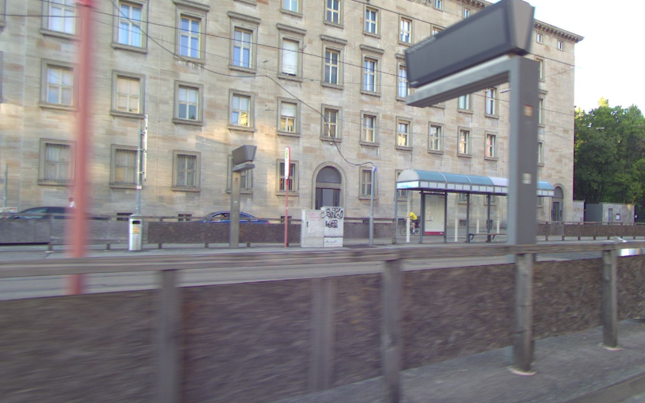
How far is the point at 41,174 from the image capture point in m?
24.2

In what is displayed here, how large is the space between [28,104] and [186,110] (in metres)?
8.06

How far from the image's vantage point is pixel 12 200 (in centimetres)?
2359

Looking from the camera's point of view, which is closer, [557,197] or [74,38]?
[74,38]

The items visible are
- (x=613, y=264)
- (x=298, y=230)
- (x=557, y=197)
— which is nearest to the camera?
(x=613, y=264)

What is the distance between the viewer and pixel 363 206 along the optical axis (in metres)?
32.7

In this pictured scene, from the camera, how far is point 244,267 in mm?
10621

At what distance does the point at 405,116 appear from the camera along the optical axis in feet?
113

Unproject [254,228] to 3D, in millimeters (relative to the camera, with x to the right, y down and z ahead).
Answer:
(-2376, 934, 15055)

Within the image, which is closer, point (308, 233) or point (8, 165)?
point (308, 233)

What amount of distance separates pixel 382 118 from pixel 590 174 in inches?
1260

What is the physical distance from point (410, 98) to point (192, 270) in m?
7.01

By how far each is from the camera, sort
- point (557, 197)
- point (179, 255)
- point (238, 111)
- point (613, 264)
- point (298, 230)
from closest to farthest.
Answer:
point (613, 264), point (179, 255), point (298, 230), point (238, 111), point (557, 197)

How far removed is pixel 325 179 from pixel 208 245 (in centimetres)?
1778

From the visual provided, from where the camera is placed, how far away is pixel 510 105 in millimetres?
3731

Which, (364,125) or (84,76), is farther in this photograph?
(364,125)

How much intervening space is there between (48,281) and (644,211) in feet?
210

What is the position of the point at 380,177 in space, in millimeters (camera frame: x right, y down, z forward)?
(4698, -1849, 33469)

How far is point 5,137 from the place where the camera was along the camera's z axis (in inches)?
924

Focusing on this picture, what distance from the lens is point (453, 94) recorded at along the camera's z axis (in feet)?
15.5

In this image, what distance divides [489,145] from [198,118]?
87.3ft

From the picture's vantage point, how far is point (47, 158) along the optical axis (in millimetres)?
24413

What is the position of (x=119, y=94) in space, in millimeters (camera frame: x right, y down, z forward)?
(-12121, -6163, 26127)
